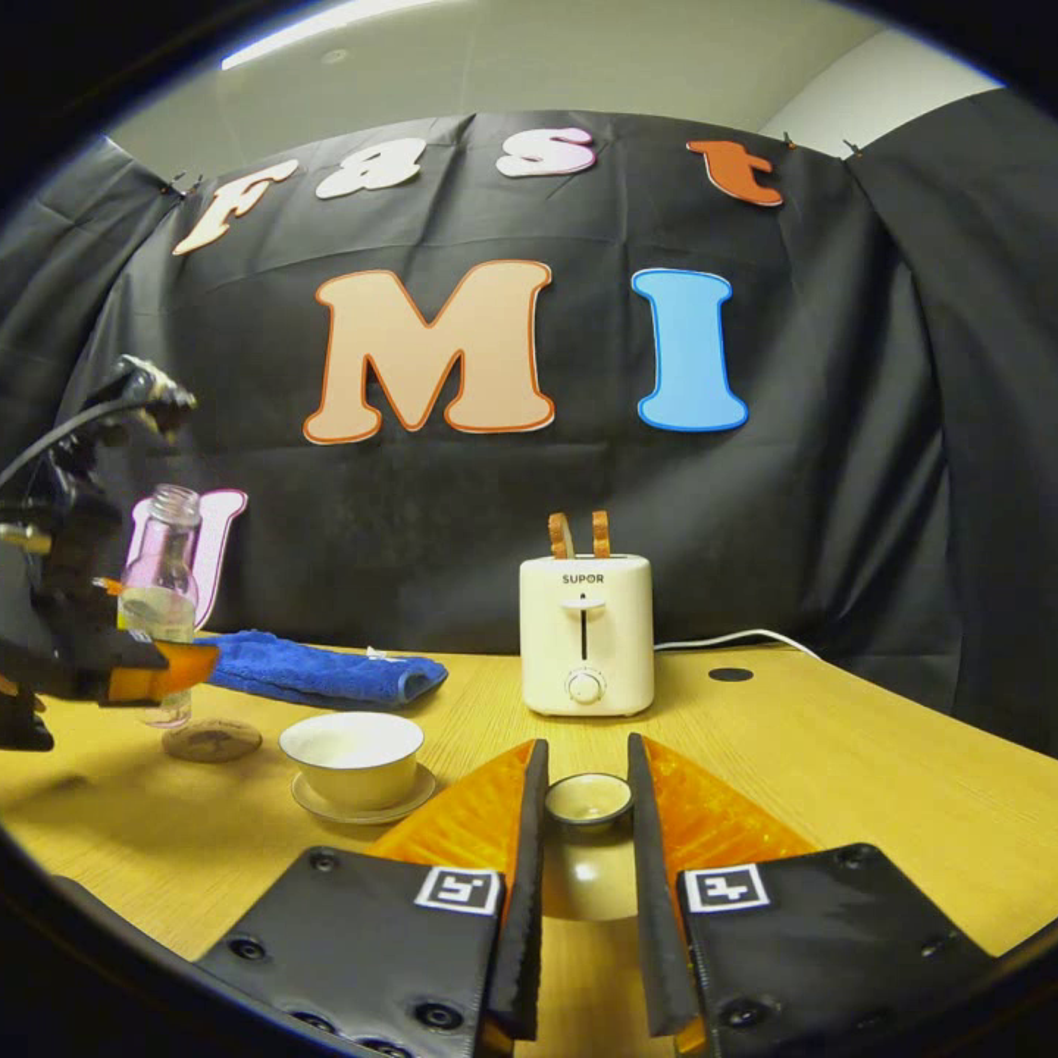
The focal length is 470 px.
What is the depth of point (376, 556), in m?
0.714
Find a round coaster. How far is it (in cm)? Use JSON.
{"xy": [307, 798], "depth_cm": 21.3}
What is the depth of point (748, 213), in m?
0.694
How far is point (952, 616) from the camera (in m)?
0.613
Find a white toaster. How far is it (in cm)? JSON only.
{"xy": [588, 678], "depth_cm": 42.4}
